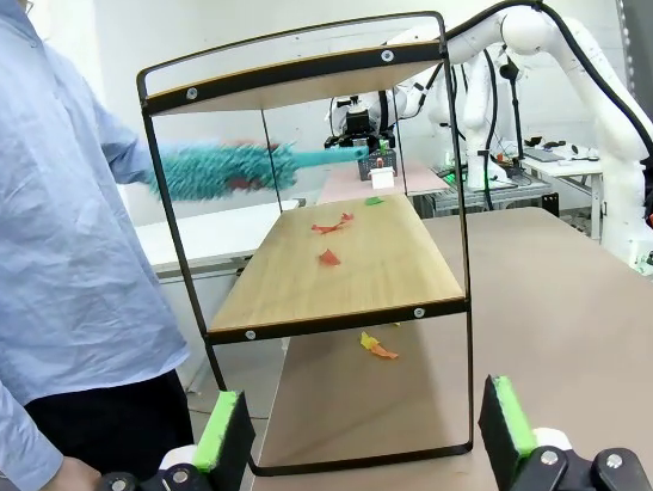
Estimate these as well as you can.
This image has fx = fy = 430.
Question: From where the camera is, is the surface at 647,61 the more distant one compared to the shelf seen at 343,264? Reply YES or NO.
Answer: YES

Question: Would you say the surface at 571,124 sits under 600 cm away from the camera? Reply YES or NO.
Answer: YES

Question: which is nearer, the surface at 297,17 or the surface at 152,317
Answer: surface at 152,317

